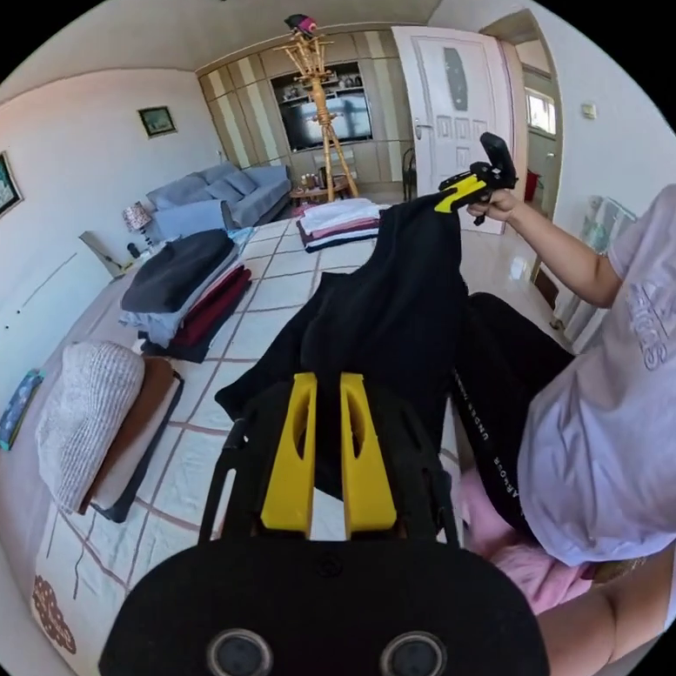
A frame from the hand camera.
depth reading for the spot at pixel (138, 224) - 1.624 metres
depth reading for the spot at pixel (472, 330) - 0.529 metres
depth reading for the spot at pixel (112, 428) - 0.282 metres
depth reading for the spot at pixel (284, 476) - 0.066 metres
